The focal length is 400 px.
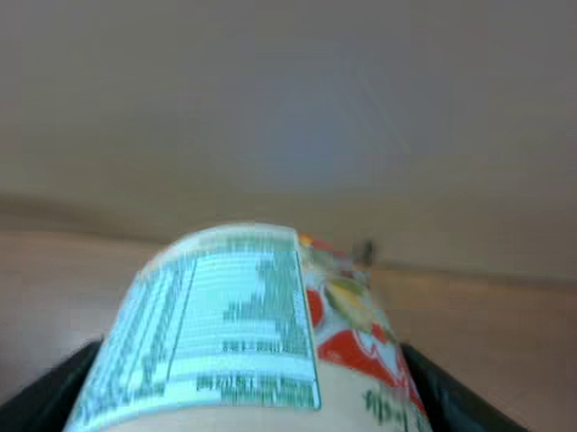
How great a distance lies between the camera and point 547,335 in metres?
0.451

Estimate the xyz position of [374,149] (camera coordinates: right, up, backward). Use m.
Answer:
(0.076, 0.059, -0.360)

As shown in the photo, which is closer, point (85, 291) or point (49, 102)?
point (49, 102)

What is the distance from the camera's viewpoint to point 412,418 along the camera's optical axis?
6.6 cm

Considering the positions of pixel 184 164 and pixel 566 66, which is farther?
pixel 184 164

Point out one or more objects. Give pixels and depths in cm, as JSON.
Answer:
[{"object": "pack", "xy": [244, 320], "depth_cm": 6.9}]

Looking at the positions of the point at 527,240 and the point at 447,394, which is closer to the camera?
the point at 447,394

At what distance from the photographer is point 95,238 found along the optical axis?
0.586 m

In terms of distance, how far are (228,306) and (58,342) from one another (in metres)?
0.525

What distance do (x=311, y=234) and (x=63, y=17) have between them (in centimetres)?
33.5

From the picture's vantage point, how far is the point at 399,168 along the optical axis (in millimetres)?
374

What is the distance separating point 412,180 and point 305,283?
0.327m

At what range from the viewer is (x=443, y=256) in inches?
18.80

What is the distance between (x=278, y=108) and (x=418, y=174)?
5.68 inches

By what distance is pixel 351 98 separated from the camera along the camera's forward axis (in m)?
0.320

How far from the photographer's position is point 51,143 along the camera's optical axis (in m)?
0.424

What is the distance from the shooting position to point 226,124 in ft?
1.185

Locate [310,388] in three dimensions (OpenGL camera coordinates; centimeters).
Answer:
(0.3, -2.6, -6.0)
